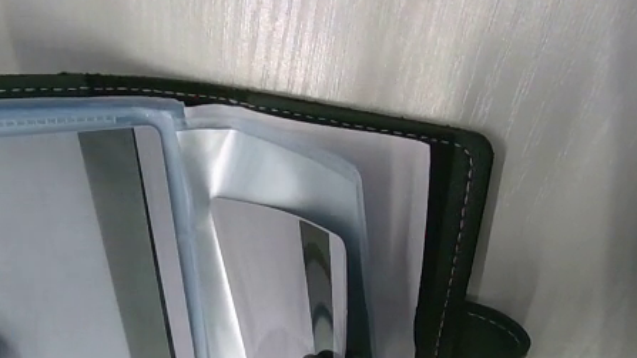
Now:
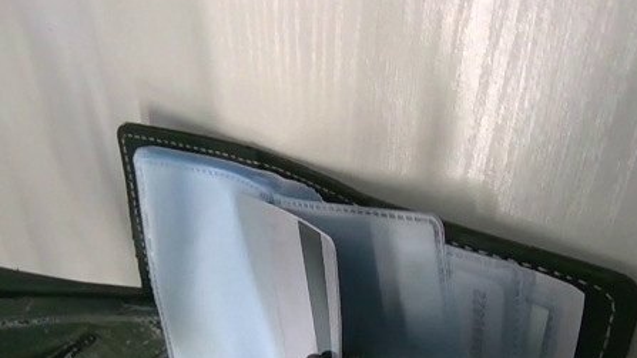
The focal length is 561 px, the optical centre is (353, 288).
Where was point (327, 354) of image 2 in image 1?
on the gripper
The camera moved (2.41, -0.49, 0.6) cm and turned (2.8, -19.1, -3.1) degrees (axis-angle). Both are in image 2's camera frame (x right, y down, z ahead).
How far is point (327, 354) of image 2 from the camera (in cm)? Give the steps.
Same point in image 1: it moves with the camera, so can't triangulate
Depth ~ 14.3 cm
